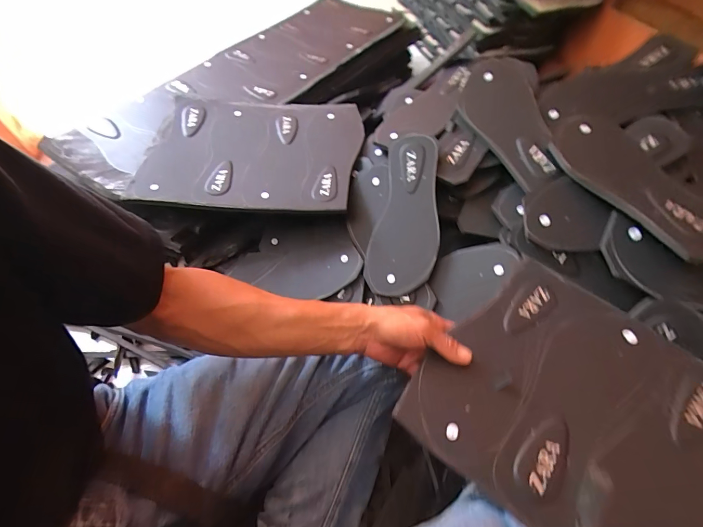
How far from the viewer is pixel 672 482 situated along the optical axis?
1.015 feet

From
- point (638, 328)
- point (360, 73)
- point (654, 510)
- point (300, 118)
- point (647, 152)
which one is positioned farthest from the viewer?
point (360, 73)

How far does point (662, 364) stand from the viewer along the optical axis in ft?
1.194

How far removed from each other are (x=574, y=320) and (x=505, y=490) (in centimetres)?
19.5

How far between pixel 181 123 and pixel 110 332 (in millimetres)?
381

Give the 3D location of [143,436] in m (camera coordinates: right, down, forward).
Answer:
(-0.205, 0.171, 0.342)

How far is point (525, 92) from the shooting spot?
54.4cm

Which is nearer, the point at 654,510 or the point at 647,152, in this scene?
the point at 654,510

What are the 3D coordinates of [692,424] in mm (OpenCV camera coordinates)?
(327, 155, 333)

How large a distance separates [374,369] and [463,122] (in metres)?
0.401

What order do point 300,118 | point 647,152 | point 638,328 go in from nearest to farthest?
point 638,328
point 647,152
point 300,118

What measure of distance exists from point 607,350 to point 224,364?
426mm

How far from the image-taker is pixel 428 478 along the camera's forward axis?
0.410m

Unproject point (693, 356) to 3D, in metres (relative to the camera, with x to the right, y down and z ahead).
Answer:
(0.372, 0.101, 0.378)

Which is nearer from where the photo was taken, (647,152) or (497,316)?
(497,316)

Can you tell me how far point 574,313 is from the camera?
394 millimetres

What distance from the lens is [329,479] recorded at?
388 mm

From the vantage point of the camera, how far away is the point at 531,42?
2.847 feet

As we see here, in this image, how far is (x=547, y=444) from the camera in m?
0.326

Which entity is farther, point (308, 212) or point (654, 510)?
point (308, 212)

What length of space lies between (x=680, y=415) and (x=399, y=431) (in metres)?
0.290

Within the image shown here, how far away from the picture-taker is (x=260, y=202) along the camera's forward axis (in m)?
0.539

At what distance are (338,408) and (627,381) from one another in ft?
1.009
